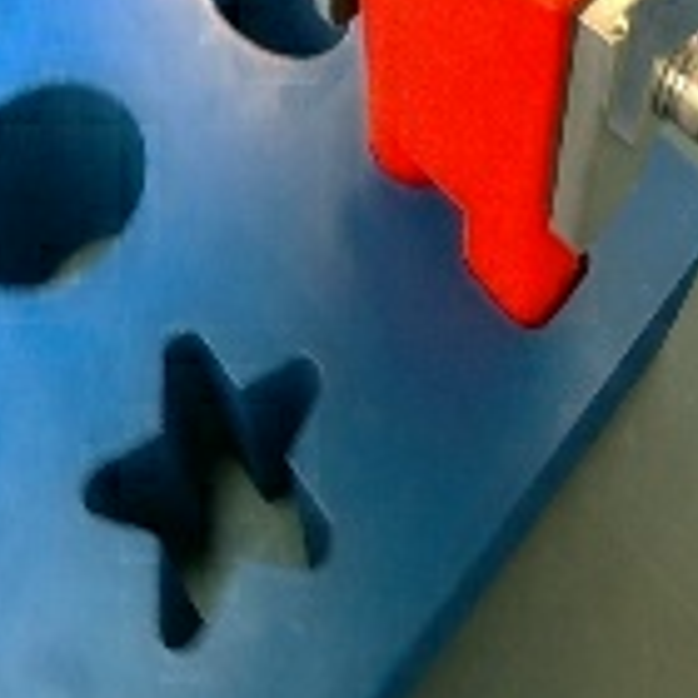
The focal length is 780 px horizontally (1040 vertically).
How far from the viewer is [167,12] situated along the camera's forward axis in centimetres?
19.7

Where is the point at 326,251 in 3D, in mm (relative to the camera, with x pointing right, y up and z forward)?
(-5, 16, 168)

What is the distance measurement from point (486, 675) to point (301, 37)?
0.456 ft

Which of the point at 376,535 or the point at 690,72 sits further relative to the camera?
the point at 376,535

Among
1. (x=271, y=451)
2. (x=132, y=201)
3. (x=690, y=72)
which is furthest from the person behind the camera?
(x=132, y=201)

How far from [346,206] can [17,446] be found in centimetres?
7.5

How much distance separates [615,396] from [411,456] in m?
0.064

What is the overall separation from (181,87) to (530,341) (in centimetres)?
9.5

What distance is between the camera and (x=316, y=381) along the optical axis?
157 millimetres

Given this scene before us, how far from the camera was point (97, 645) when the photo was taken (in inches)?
5.54

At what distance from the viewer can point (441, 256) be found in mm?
164

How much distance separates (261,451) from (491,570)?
0.054 m

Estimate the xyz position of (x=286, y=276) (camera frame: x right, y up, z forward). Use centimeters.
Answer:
(-1.3, 1.2, 16.7)

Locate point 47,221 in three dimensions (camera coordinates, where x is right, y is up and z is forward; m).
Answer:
(-0.080, 0.026, 0.214)

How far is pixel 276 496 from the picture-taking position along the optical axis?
196 mm

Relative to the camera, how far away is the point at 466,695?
18.6 centimetres

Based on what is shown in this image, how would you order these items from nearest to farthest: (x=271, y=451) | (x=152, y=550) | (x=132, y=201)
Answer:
(x=152, y=550)
(x=271, y=451)
(x=132, y=201)

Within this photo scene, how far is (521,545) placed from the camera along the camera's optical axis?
0.197 meters

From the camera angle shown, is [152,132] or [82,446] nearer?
[82,446]

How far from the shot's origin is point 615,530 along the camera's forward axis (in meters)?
0.198

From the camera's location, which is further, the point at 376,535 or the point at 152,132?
the point at 152,132

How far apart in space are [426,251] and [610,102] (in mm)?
64

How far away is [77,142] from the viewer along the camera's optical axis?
0.202m
